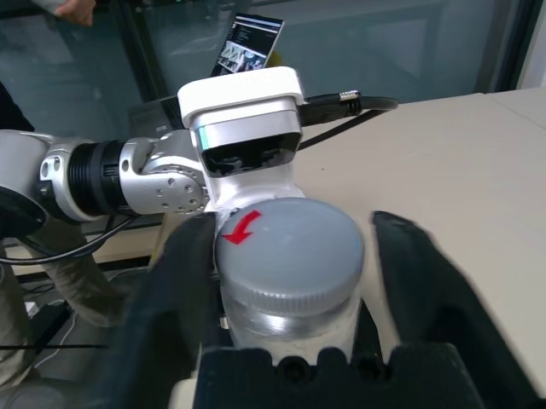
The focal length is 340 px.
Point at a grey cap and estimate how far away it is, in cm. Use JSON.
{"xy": [291, 251], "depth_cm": 11.2}
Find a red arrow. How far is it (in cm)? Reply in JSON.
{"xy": [240, 234], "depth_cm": 12.0}
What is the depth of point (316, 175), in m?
0.51
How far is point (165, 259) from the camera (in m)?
0.09
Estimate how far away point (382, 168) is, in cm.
50.2
